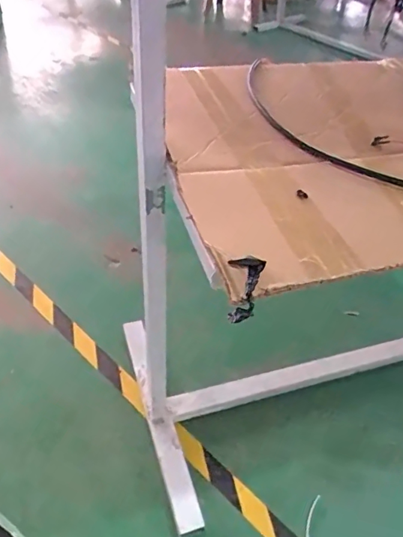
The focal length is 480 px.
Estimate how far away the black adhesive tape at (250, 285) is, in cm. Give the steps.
Edges: (247, 256), (245, 319)
Real span ~ 6.0 cm
Span in the image = sqrt((247 - 245)**2 + (319 - 256)**2) = 63 px
Depth = focal length * real span / span in the image = 480 * 6.0 / 63 = 45.7 cm
